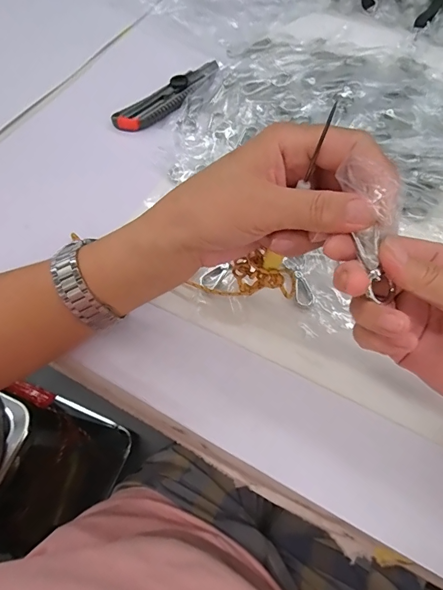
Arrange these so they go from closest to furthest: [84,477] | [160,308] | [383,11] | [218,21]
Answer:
[160,308]
[218,21]
[383,11]
[84,477]

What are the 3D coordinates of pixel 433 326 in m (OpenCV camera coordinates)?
(0.142, 0.021, 0.268)

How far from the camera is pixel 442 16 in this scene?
1.682ft

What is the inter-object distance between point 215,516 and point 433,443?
0.948 feet

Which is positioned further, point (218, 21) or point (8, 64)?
point (8, 64)

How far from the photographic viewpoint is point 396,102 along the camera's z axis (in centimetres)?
41.5

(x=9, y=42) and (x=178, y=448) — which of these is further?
(x=9, y=42)

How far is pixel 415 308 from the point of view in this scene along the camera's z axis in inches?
10.35

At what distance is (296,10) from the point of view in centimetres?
53.3

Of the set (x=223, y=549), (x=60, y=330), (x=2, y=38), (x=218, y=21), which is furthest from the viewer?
(x=2, y=38)

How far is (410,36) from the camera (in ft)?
1.688

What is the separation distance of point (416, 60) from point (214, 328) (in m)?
0.435

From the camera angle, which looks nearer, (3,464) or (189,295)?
(189,295)

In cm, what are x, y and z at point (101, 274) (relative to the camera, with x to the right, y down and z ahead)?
(-8.3, -1.4, 27.8)

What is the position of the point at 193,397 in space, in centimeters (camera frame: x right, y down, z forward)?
(-2.3, 8.3, 32.3)

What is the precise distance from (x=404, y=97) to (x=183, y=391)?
0.382 meters

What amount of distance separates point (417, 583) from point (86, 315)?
48.9 centimetres

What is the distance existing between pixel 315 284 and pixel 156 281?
0.147m

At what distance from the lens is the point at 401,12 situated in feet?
1.769

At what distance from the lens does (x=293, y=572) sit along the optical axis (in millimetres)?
454

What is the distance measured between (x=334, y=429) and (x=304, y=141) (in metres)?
0.205

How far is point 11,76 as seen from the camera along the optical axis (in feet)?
3.566

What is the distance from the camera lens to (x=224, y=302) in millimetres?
357
